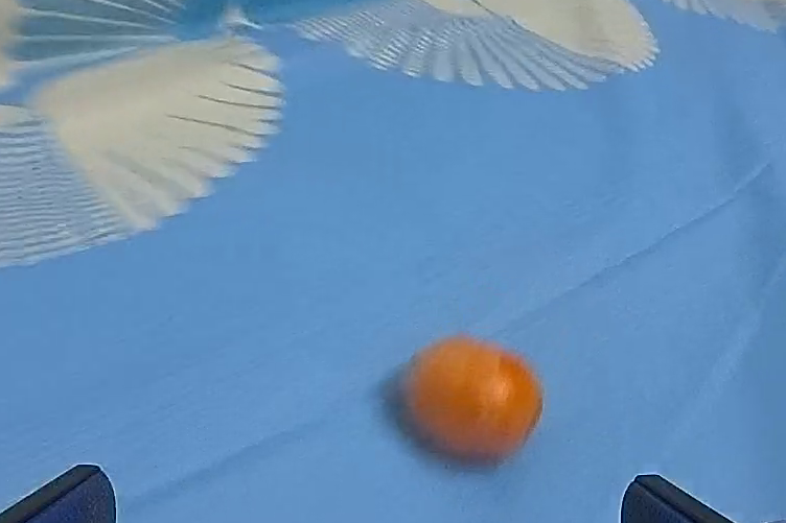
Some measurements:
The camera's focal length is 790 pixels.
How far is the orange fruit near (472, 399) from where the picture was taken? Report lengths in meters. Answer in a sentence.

The orange fruit near (472, 399) lies at roughly 0.212 m from the camera.

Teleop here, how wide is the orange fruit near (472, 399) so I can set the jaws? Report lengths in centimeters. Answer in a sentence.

To fit around the orange fruit near (472, 399), the fingers should spread 4.2 cm.

